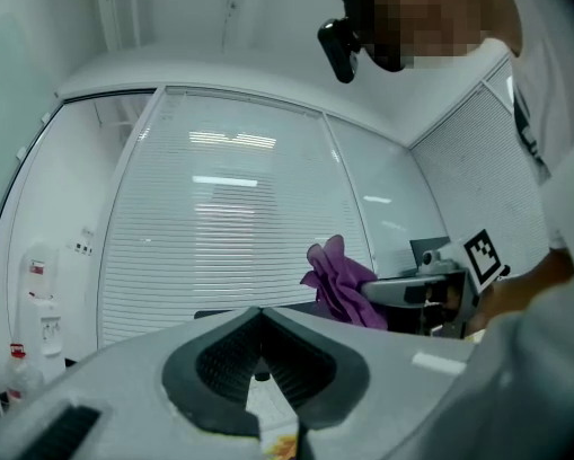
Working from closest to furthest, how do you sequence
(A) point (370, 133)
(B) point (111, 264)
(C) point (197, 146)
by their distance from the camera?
(B) point (111, 264) < (C) point (197, 146) < (A) point (370, 133)

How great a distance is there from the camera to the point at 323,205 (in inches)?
35.48

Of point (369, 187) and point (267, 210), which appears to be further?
point (369, 187)

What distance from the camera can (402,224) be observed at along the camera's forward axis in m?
1.138

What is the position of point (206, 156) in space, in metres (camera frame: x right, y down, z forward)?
(-0.386, -0.369, 0.735)

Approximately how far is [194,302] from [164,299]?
0.368ft

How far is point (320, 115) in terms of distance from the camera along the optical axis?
1253 mm

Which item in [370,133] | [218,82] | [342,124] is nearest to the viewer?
[218,82]

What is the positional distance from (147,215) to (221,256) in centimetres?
35.0

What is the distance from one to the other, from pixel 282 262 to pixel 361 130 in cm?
147.6

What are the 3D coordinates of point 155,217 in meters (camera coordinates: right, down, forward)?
(-0.519, -0.051, 0.550)

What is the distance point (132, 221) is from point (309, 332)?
29.59 inches

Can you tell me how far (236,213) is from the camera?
0.700 m

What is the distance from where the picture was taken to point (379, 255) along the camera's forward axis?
3.074 feet

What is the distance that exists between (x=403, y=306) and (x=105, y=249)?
0.844 m

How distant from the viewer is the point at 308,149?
1.028 metres

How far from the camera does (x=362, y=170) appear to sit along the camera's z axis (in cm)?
115.9

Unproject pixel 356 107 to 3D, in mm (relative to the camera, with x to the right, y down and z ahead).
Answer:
(823, -1347, 1628)

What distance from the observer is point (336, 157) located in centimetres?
110.6

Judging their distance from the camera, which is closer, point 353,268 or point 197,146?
point 353,268

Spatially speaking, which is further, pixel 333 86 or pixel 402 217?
pixel 333 86

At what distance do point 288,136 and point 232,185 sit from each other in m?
0.536

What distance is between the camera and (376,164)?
4.202 ft
